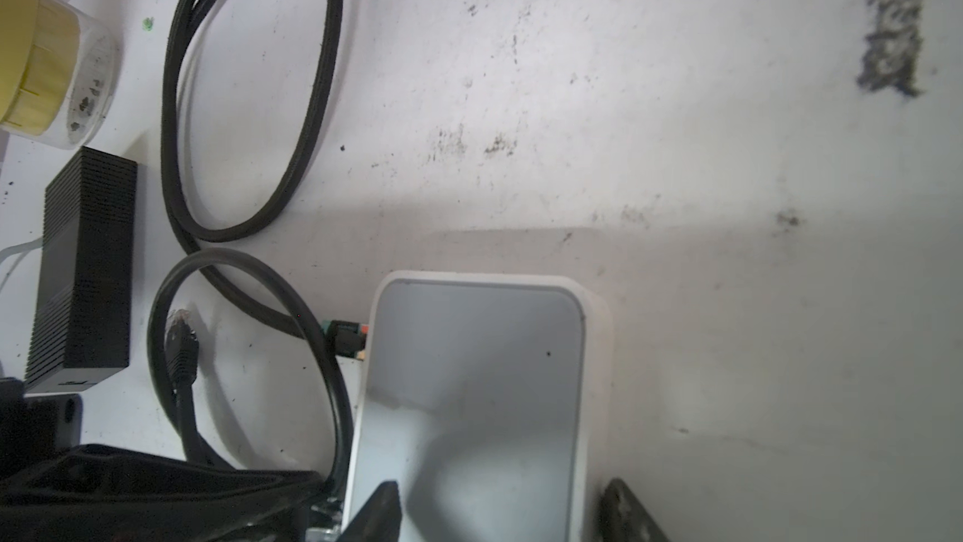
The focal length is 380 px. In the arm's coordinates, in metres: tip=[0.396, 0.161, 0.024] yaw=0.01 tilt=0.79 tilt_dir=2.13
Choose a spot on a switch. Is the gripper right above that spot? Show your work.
Switch: at (472, 373)
Spot straight below the gripper: (499, 500)
Error right in the image ≈ -0.004 m
Error up in the image ≈ 0.029 m
Image right, in the arm's axes = (cos(yaw), sin(yaw)) = (cos(0.01), sin(0.01)) = (1.000, 0.010)
Image up, in the arm's axes = (-sin(yaw), cos(yaw)) = (-0.010, 1.000)
Move = error right × image right + error up × image up = -0.004 × (1.000, 0.010) + 0.029 × (-0.010, 1.000) = (-0.004, 0.029) m
New position = tip + move = (0.396, 0.161) + (-0.004, 0.029) = (0.392, 0.190) m
Length of the move = √((-0.004)² + 0.029²) = 0.029 m
Lined up (within 0.02 m)? 0.029 ≥ 0.02, so no
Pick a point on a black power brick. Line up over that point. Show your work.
Black power brick: at (84, 269)
Spot straight below the gripper: (499, 500)
Error right in the image ≈ -0.281 m
Error up in the image ≈ 0.085 m
Image right, in the arm's axes = (cos(yaw), sin(yaw)) = (cos(0.01), sin(0.01)) = (1.000, 0.010)
Image up, in the arm's axes = (-sin(yaw), cos(yaw)) = (-0.010, 1.000)
Move = error right × image right + error up × image up = -0.281 × (1.000, 0.010) + 0.085 × (-0.010, 1.000) = (-0.282, 0.082) m
New position = tip + move = (0.396, 0.161) + (-0.282, 0.082) = (0.114, 0.243) m
Length of the move = √((-0.282)² + 0.082²) = 0.294 m
Lined up before the move (within 0.02 m)? 0.294 ≥ 0.02, so no
